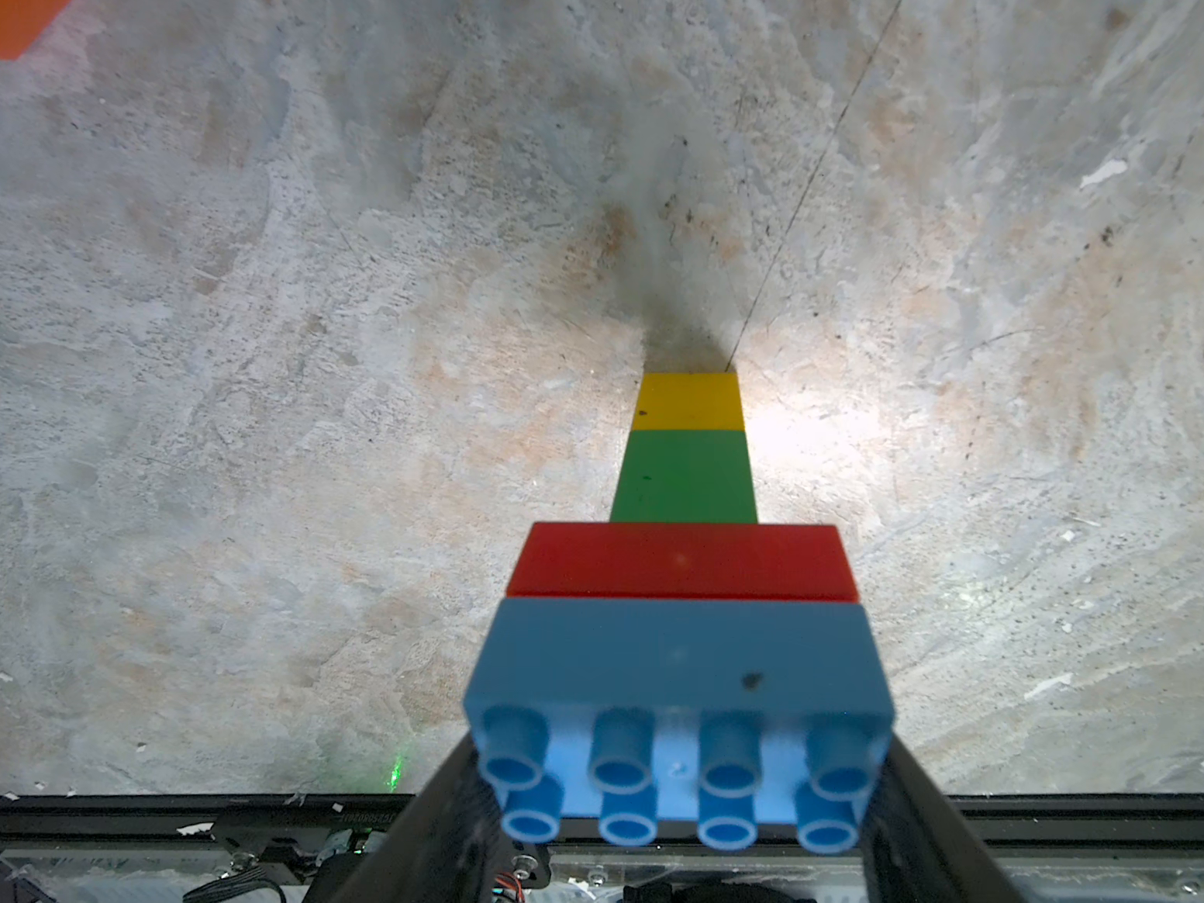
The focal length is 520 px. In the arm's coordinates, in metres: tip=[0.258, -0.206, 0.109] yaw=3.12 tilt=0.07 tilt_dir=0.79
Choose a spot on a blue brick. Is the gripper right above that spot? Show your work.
Blue brick: pixel (614, 691)
Going straight down, the gripper lands at: (680, 743)
Offset right in the picture ≈ -0.010 m
Offset up in the picture ≈ 0.024 m
Picture right, in the arm's axes = (cos(yaw), sin(yaw)) = (cos(3.12), sin(3.12)) = (-1.000, 0.022)
Picture up, in the arm's axes = (-sin(yaw), cos(yaw)) = (-0.022, -1.000)
Move = offset right × picture right + offset up × picture up = -0.010 × (-1.000, 0.022) + 0.024 × (-0.022, -1.000) = (0.009, -0.024) m
Goal = tip + move = (0.258, -0.206) + (0.009, -0.024) = (0.267, -0.230) m
Distance to move = √(0.009² + (-0.024)²) = 0.026 m
Lined up (within 0.02 m)? 0.026 ≥ 0.02, so no
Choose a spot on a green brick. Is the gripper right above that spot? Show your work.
Green brick: pixel (686, 471)
Going straight down, the gripper lands at: (680, 743)
Offset right in the picture ≈ 0.000 m
Offset up in the picture ≈ 0.021 m
Picture right, in the arm's axes = (cos(yaw), sin(yaw)) = (cos(3.12), sin(3.12)) = (-1.000, 0.022)
Picture up, in the arm's axes = (-sin(yaw), cos(yaw)) = (-0.022, -1.000)
Move = offset right × picture right + offset up × picture up = 0.000 × (-1.000, 0.022) + 0.021 × (-0.022, -1.000) = (0.000, -0.021) m
Goal = tip + move = (0.258, -0.206) + (0.000, -0.021) = (0.258, -0.227) m
Distance to move = √(0.000² + (-0.021)²) = 0.021 m
Lined up (within 0.02 m)? 0.021 ≥ 0.02, so no
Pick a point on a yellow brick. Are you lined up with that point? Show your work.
Yellow brick: pixel (681, 400)
Going straight down, the gripper lands at: (680, 743)
Offset right in the picture ≈ -0.004 m
Offset up in the picture ≈ 0.024 m
Picture right, in the arm's axes = (cos(yaw), sin(yaw)) = (cos(3.12), sin(3.12)) = (-1.000, 0.022)
Picture up, in the arm's axes = (-sin(yaw), cos(yaw)) = (-0.022, -1.000)
Move = offset right × picture right + offset up × picture up = -0.004 × (-1.000, 0.022) + 0.024 × (-0.022, -1.000) = (0.003, -0.024) m
Goal = tip + move = (0.258, -0.206) + (0.003, -0.024) = (0.261, -0.230) m
Distance to move = √(0.003² + (-0.024)²) = 0.024 m
Lined up (within 0.02 m)? 0.024 ≥ 0.02, so no
